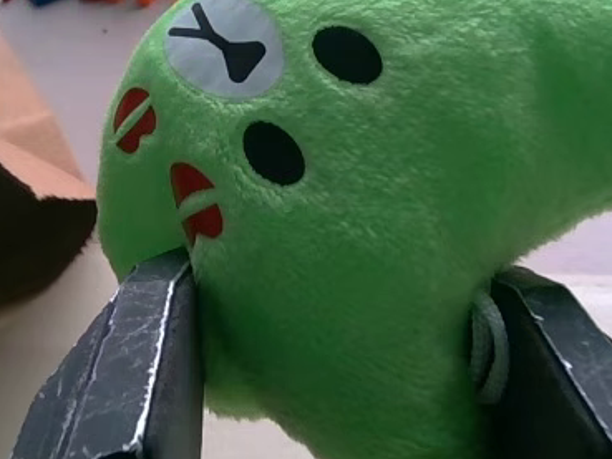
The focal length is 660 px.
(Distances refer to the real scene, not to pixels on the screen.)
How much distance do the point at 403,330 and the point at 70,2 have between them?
1.556 ft

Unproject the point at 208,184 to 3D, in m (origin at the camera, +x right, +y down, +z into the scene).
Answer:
(-0.013, -0.006, 0.084)

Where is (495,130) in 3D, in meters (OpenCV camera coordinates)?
(0.022, -0.012, 0.077)

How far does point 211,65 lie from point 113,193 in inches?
1.07

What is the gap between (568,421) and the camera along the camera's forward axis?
6.6 cm

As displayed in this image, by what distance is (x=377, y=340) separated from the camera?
0.253 feet

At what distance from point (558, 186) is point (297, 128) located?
32 millimetres

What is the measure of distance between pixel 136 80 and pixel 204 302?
0.037 meters

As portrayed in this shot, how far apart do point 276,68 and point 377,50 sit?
0.043ft

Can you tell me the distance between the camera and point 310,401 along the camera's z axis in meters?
0.081

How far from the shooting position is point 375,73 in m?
0.078

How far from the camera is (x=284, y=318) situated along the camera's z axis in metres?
0.079

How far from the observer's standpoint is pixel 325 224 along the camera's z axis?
3.00 inches

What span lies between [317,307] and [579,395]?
0.094 feet

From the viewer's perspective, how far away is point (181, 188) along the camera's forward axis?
3.47 inches

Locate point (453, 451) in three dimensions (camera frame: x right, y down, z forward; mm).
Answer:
(18, 27, 81)

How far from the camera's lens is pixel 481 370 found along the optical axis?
0.264ft

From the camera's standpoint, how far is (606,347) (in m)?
0.072
